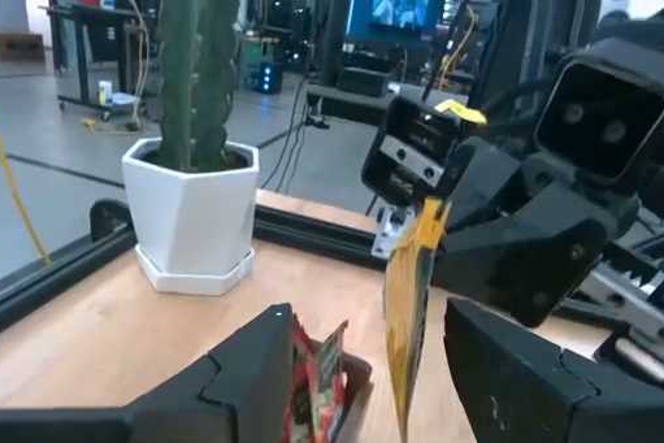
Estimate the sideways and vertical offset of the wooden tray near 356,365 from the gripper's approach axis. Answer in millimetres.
right: 10 mm / down: 131 mm

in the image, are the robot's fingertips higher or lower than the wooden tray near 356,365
higher

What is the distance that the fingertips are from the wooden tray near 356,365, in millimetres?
around 201 mm

